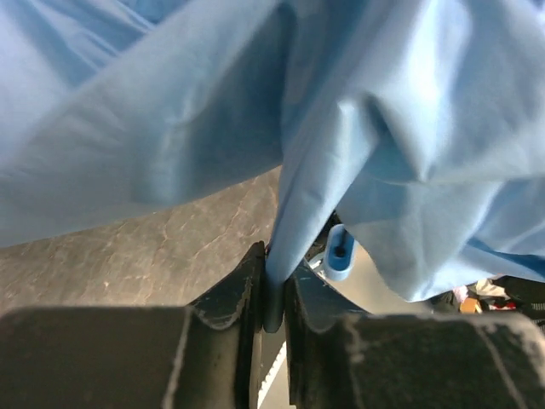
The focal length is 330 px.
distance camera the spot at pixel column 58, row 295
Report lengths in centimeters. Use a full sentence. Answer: From the viewpoint of this photo, the spot at pixel column 58, row 295 is 31.0 centimeters away.
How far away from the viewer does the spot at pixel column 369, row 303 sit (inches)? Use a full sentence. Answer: The camera sees the spot at pixel column 369, row 303 at a depth of 26.6 inches.
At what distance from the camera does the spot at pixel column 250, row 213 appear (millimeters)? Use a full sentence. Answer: From where the picture was taken, the spot at pixel column 250, row 213 is about 507 millimeters away.
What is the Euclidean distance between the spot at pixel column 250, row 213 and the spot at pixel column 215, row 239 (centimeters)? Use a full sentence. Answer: The distance of the spot at pixel column 250, row 213 from the spot at pixel column 215, row 239 is about 7.9 centimeters.
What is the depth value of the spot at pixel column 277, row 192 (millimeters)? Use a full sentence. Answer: Relative to the camera, the spot at pixel column 277, row 192 sits at a depth of 559 millimeters.
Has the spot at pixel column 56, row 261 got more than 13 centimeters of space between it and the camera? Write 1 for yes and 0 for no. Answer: 1
